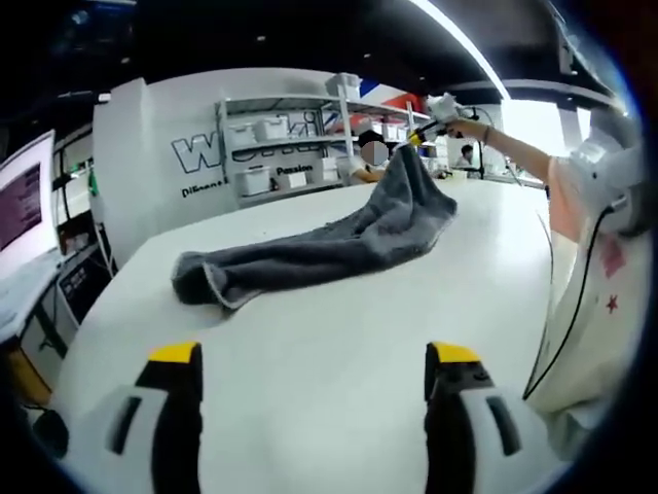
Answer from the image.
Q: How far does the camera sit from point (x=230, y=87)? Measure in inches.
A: About 86.2 inches.
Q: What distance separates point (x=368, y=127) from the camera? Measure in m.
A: Close to 3.040 metres.
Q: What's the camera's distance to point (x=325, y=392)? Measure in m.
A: Maybe 0.140 metres.
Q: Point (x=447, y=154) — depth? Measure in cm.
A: Close to 425.1 centimetres.
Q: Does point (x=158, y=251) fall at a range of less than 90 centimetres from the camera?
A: Yes
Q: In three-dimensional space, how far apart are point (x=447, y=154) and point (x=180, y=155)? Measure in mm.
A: Around 5383 millimetres.
